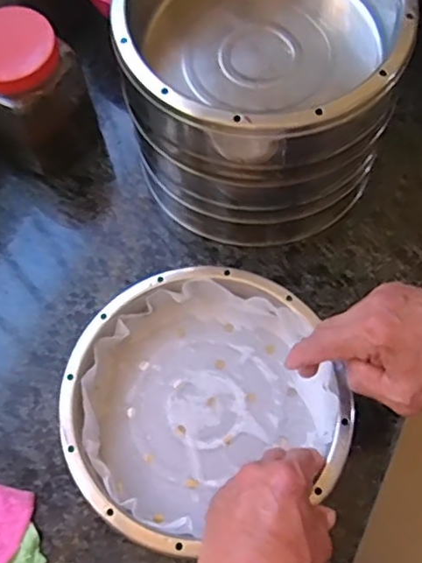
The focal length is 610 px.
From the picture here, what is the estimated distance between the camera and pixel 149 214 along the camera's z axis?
0.626m

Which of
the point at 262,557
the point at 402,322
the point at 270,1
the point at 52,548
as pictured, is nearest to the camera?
the point at 262,557

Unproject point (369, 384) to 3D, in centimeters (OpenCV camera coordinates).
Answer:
(10.9, 7.1, 41.0)

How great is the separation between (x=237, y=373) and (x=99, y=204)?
0.232 m

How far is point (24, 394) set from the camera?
0.551m

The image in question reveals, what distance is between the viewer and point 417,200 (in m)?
0.619

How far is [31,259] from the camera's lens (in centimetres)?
60.4

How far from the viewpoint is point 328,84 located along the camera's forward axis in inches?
20.38

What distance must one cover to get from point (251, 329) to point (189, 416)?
0.320 feet

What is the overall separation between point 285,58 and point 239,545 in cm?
39.7

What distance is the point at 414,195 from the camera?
0.623 m

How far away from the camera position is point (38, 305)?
58.5cm

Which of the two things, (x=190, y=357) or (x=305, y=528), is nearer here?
(x=305, y=528)

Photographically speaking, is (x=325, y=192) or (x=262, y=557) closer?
(x=262, y=557)

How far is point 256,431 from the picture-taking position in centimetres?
51.7

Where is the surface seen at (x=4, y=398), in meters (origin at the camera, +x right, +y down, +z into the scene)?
(-0.188, 0.108, 0.551)

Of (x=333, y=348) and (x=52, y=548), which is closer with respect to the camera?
(x=333, y=348)

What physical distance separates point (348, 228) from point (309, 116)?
0.188 metres

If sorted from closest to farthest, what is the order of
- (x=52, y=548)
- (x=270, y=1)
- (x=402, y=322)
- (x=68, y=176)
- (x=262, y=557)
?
1. (x=262, y=557)
2. (x=402, y=322)
3. (x=52, y=548)
4. (x=270, y=1)
5. (x=68, y=176)

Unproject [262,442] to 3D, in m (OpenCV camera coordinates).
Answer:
(0.044, 0.140, 0.517)

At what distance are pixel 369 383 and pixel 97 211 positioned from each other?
0.343m

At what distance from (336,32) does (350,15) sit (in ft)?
0.065

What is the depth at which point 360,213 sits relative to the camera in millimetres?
617
